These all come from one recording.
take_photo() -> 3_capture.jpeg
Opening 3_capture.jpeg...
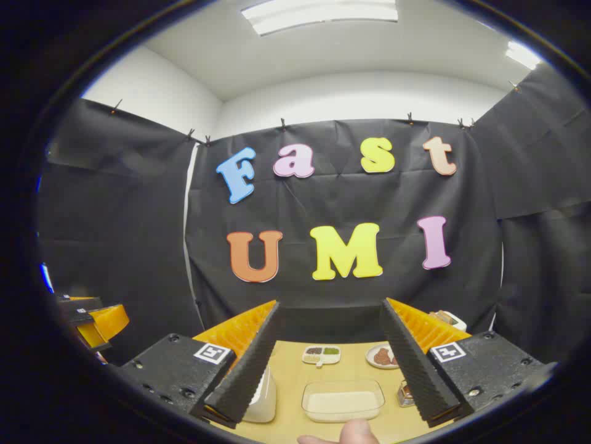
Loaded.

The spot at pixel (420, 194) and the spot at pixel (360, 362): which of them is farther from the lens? the spot at pixel (420, 194)
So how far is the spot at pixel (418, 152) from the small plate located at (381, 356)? approx. 126.3 centimeters
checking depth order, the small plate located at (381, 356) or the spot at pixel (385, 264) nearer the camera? the small plate located at (381, 356)
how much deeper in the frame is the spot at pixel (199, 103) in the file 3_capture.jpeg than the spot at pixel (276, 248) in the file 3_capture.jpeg approx. 39.1 centimeters
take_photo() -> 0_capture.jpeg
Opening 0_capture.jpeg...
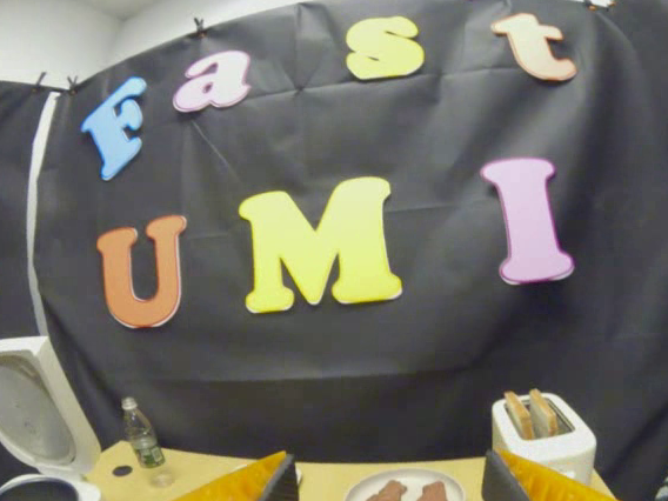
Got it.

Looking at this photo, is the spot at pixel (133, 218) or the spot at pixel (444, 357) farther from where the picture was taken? the spot at pixel (133, 218)
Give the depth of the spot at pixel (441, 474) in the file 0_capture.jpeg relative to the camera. approx. 52.0 centimeters
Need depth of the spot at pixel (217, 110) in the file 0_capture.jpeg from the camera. approx. 97.2 centimeters
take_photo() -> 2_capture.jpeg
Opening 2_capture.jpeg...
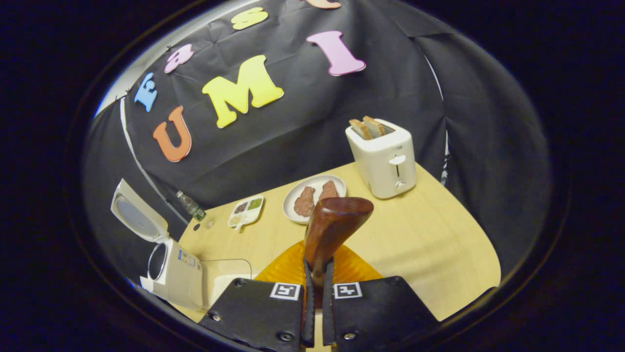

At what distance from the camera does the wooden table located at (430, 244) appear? approx. 21.0 centimeters
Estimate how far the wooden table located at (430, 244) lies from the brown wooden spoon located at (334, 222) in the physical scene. approx. 27.6 centimeters
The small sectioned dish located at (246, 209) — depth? approx. 57.6 centimeters
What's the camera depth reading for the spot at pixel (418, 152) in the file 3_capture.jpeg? approx. 96.6 centimeters
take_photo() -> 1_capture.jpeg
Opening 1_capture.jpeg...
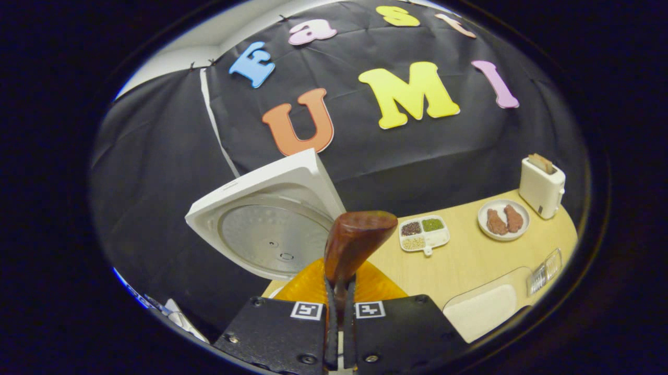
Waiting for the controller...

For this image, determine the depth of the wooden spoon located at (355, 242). approx. 7.5 centimeters
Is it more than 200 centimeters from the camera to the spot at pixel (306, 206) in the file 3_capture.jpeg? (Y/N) N
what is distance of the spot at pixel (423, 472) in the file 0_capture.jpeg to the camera approx. 54.8 centimeters
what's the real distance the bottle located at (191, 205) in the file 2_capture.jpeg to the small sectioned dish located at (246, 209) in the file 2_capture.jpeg approx. 26.2 centimeters
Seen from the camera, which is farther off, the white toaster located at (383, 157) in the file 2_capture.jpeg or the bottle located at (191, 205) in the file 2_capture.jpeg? the bottle
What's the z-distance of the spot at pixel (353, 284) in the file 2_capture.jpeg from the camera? approx. 6.4 centimeters
